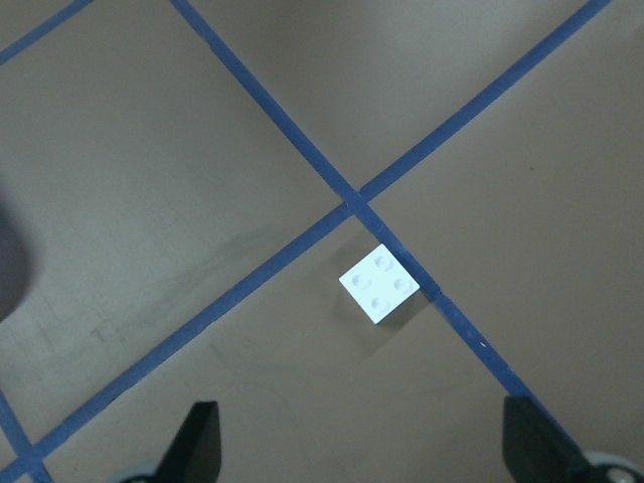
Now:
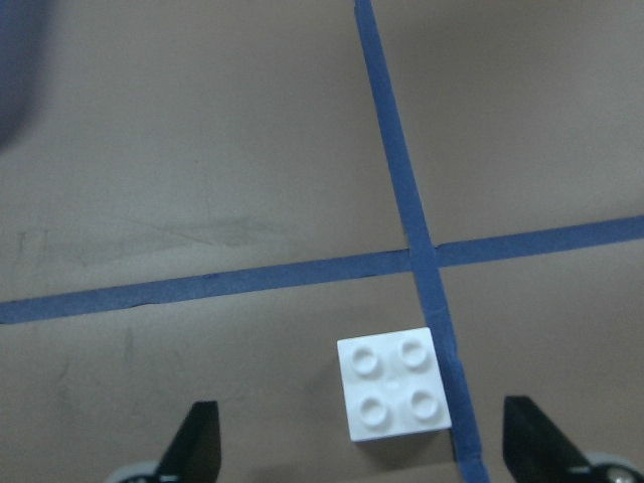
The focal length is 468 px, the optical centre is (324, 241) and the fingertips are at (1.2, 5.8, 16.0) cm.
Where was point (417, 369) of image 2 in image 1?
[388, 269]
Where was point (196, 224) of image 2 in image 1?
[206, 259]
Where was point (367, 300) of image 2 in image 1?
[338, 245]
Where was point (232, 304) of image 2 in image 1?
[262, 293]
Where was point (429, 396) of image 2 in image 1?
[401, 279]
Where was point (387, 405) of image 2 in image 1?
[384, 296]
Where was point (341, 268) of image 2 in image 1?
[312, 235]
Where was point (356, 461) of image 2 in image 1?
[382, 332]
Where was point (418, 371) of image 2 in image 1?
[389, 270]
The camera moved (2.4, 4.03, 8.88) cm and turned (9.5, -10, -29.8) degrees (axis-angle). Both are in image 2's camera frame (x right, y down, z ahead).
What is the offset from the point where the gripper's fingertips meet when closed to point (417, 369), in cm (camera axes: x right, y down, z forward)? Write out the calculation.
Same point in image 1: (388, 269)
Lens distortion: small
Without the rotation = (388, 269) rotated by (-9.5, 10, 29.8) degrees = (429, 400)
Disparity in y = 400 - 369 = 31 px
Pixels from centre = 400 - 241 = 159 px
Depth = (focal length × move down - pixels from centre × move ahead) / disparity = (468 × 4.03 - 159 × 8.88) / 31 = (1886.04 - 1411.92) / 31 = 474.12 / 31 = 15.3 cm
Right of the camera = (x - centre x) × depth / focal length = (417 - 324) × 15.3 / 468 = 3.0 cm
Down from the camera = (y - centre y) × depth / focal length = (369 - 241) × 15.3 / 468 = 4.2 cm
From the fingertips = (right, down, depth) - fingertips = (3.0, 4.2, 15.3) - (1.2, 5.8, 16.0) = (1.8, -1.6, -0.7) cm
Would closing now pinch that exact spot? maybe
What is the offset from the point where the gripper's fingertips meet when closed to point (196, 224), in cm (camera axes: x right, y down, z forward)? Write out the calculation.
Same point in image 1: (206, 259)
Lens distortion: small
Without the rotation = (206, 259) rotated by (-9.5, 10, 29.8) degrees = (273, 293)
Disparity in x = 273 - 196 = 77 px
Pixels from centre = 273 - 324 = -51 px
Depth = (focal length × move right - pixels from centre × move ahead) / disparity = (468 × 2.4 - (-51) × 8.88) / 77 = (1123.2 - (-452.88)) / 77 = 1576.08 / 77 = 20.5 cm
Right of the camera = (x - centre x) × depth / focal length = (196 - 324) × 20.5 / 468 = -5.6 cm
Down from the camera = (y - centre y) × depth / focal length = (224 - 241) × 20.5 / 468 = -0.7 cm
From the fingertips = (right, down, depth) - fingertips = (-5.6, -0.7, 20.5) - (1.2, 5.8, 16.0) = (-6.8, -6.5, 4.5) cm
Would closing now pinch that exact spot? no
